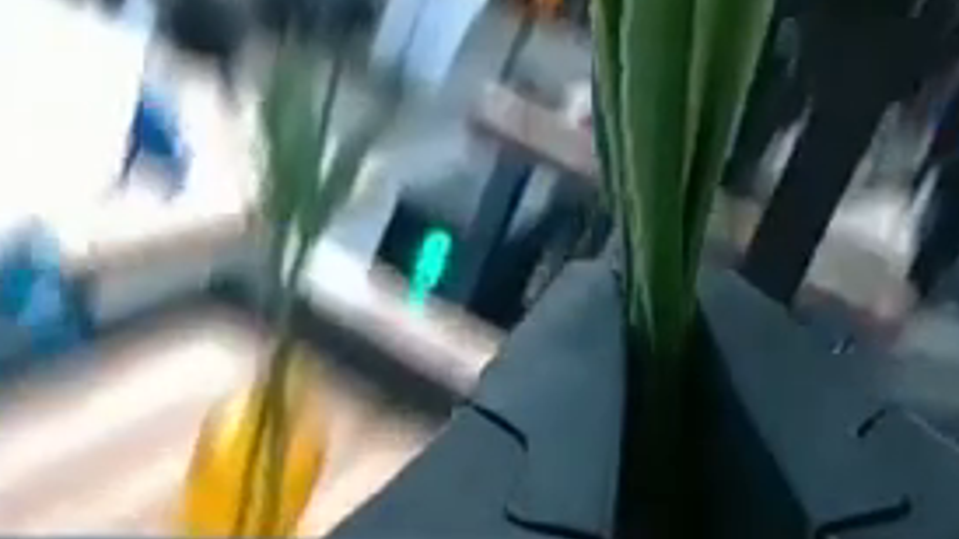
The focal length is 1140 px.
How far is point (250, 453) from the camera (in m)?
0.56
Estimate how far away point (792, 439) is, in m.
0.07
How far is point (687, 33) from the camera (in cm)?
9.8
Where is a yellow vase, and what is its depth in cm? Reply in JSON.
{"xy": [260, 453], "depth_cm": 56.4}
